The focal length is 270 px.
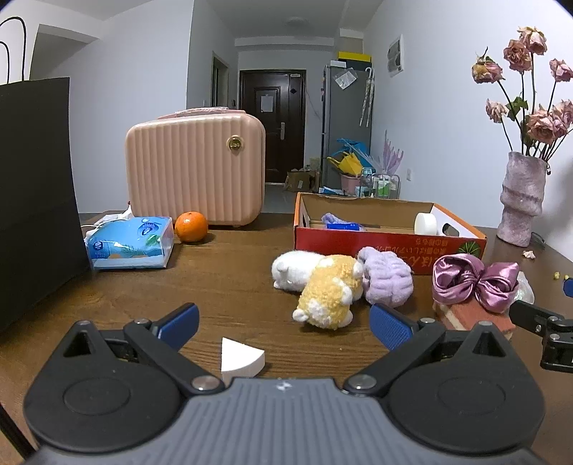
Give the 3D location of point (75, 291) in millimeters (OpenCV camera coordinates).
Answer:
(-322, 80, 312)

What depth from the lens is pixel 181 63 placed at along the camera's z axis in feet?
7.26

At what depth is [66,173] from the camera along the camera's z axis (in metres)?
0.31

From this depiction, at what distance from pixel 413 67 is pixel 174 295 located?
213.6cm

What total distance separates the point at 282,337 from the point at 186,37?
3072mm

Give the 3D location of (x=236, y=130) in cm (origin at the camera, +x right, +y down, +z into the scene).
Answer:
(-9.3, -21.1, 48.2)

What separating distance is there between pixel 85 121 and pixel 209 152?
10.755 ft

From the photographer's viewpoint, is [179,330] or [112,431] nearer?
[112,431]

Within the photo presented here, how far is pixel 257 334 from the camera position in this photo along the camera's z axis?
0.28m

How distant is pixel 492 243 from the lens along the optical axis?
1.779ft

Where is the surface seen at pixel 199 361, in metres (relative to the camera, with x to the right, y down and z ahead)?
(-0.083, 0.119, 0.233)

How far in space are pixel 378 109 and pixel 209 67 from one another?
2.16m

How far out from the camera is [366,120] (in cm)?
282.8

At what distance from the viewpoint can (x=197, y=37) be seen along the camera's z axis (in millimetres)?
2269

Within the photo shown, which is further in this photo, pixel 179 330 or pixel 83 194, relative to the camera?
pixel 83 194

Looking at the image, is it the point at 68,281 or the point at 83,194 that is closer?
the point at 68,281

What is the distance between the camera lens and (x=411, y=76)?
5.268 ft

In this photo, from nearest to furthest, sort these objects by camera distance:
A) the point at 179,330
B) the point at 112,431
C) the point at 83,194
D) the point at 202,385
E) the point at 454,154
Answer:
the point at 112,431 → the point at 202,385 → the point at 179,330 → the point at 454,154 → the point at 83,194

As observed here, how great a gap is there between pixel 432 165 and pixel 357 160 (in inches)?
48.12

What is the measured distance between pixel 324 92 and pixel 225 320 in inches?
122.08

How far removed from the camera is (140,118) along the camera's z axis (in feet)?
8.00

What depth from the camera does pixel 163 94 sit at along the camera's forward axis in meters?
2.35

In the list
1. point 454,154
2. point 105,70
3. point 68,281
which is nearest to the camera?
point 68,281
